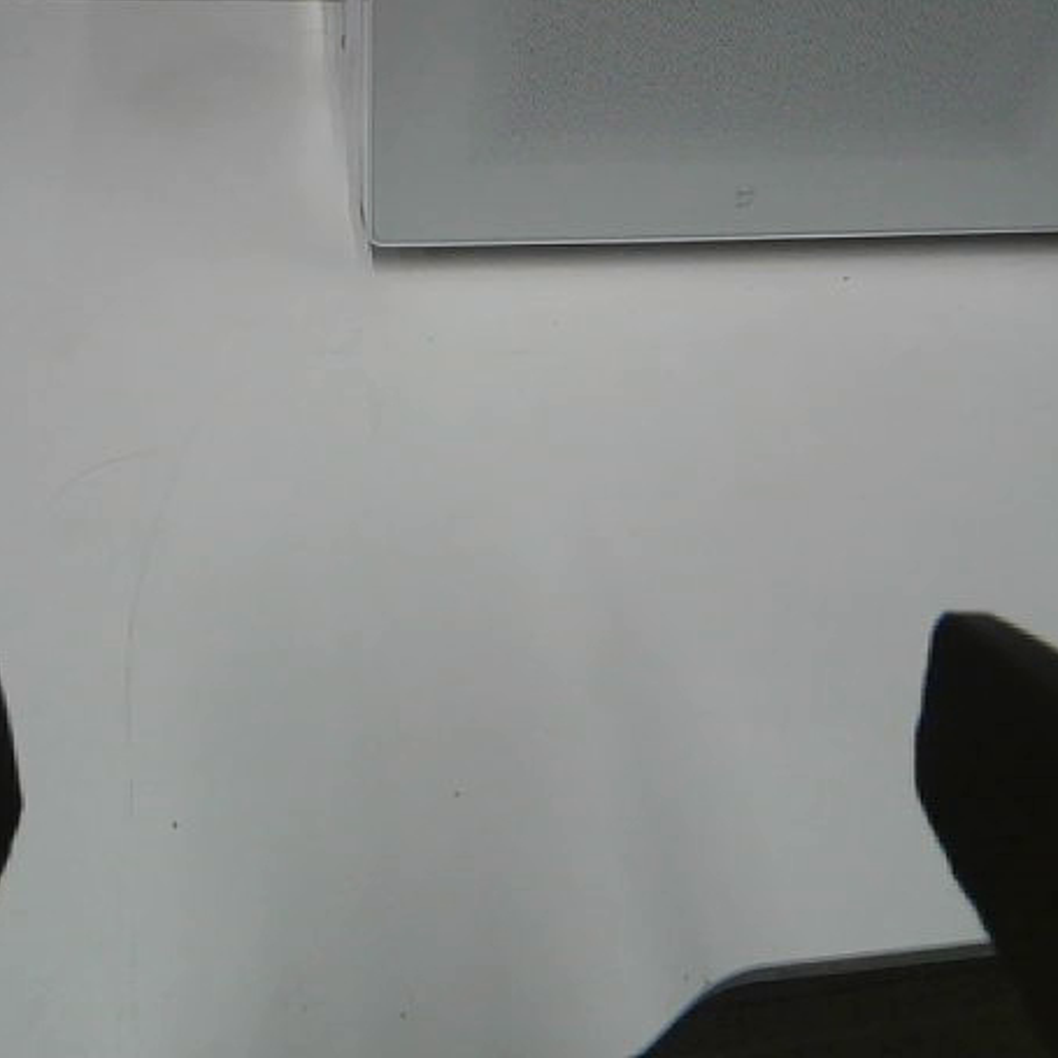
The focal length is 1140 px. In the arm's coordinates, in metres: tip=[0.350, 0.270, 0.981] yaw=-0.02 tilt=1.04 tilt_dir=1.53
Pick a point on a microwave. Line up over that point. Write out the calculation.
Microwave: pixel (545, 91)
Spot straight below the gripper: below the picture
Offset right in the picture ≈ 0.042 m
Offset up in the picture ≈ 0.357 m
Picture right, in the arm's axes = (cos(yaw), sin(yaw)) = (cos(-0.02), sin(-0.02)) = (1.000, -0.020)
Picture up, in the arm's axes = (-sin(yaw), cos(yaw)) = (0.020, 1.000)
Move = offset right × picture right + offset up × picture up = 0.042 × (1.000, -0.020) + 0.357 × (0.020, 1.000) = (0.049, 0.356) m
Goal = tip + move = (0.350, 0.270) + (0.049, 0.356) = (0.399, 0.626) m
Length of the move = √(0.049² + 0.356²) = 0.359 m
Lined up before the move (within 0.02 m)? 0.359 ≥ 0.02, so no
